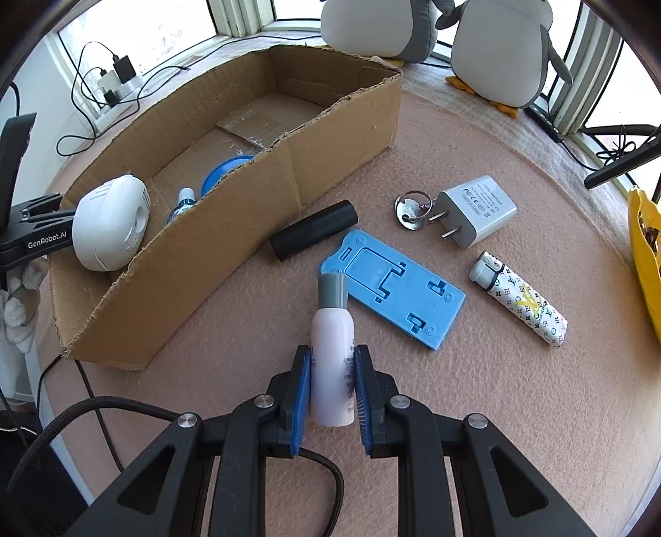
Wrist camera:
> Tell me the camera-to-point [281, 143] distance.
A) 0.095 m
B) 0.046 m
A
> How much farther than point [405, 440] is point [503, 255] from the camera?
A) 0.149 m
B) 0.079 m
B
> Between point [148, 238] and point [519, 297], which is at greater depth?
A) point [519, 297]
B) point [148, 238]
B
